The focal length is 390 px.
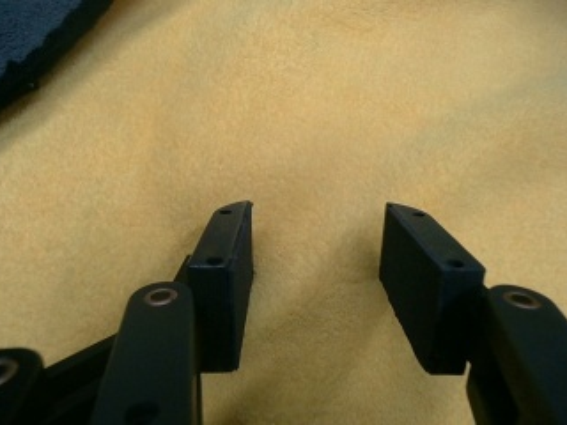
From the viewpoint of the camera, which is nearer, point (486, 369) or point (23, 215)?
point (486, 369)

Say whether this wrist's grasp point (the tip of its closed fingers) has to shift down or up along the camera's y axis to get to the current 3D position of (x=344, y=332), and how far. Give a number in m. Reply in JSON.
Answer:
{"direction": "down", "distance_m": 0.023}

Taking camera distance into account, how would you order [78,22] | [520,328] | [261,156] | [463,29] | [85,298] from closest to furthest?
1. [520,328]
2. [85,298]
3. [261,156]
4. [78,22]
5. [463,29]

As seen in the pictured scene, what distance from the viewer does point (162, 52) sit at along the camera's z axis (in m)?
0.133

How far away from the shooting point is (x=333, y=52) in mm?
143

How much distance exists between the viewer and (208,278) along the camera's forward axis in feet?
0.234

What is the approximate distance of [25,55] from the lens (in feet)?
0.430

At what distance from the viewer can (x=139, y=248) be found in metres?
0.101

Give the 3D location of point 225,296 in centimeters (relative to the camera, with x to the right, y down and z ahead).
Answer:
(-1.1, 1.6, 7.2)

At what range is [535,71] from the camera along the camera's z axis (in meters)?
0.162

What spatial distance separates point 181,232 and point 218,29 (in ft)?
0.255

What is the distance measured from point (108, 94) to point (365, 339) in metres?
0.116

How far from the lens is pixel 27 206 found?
0.325 ft

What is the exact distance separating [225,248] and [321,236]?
38 mm

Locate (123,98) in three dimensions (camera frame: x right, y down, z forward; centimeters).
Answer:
(-5.5, -3.9, 13.1)

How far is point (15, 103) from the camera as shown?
132 mm

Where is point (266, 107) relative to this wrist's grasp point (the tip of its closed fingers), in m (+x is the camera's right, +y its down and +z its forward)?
(-0.015, -0.042, 0.011)

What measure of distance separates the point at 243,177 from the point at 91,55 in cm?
8.1

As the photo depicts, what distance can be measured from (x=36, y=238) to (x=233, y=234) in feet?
0.177

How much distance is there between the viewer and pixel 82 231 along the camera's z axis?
0.100 m

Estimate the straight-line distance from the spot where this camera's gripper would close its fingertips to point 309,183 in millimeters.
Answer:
17

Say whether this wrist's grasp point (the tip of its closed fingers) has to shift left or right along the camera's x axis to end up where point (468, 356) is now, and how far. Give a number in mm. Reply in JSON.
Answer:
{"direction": "right", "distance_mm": 26}

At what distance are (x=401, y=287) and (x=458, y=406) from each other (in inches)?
1.42

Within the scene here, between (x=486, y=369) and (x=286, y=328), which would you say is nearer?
(x=486, y=369)

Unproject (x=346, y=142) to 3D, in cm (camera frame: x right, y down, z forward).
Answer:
(2.1, -2.3, 12.8)

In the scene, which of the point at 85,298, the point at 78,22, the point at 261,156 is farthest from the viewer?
the point at 78,22

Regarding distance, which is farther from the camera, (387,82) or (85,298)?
(387,82)
